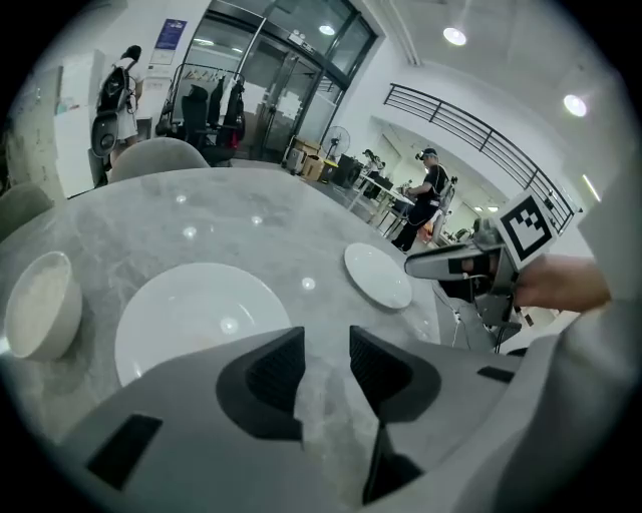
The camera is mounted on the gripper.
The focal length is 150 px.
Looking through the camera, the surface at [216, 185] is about 27 cm away.
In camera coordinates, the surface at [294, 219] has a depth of 30 cm.
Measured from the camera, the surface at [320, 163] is 300 cm away.
